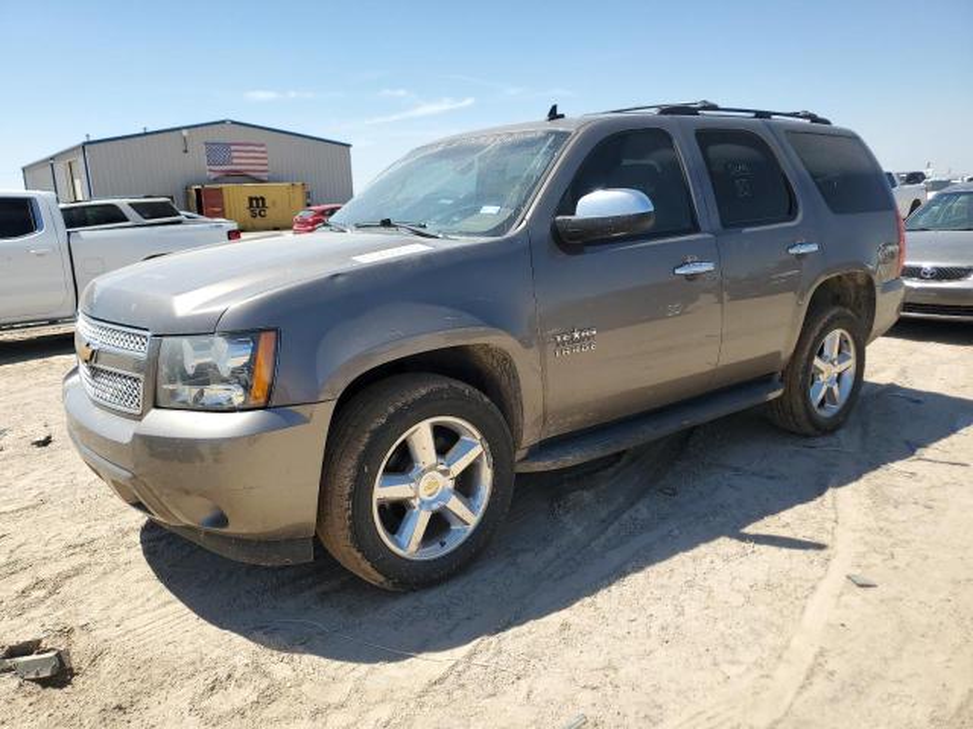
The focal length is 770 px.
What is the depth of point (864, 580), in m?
3.115
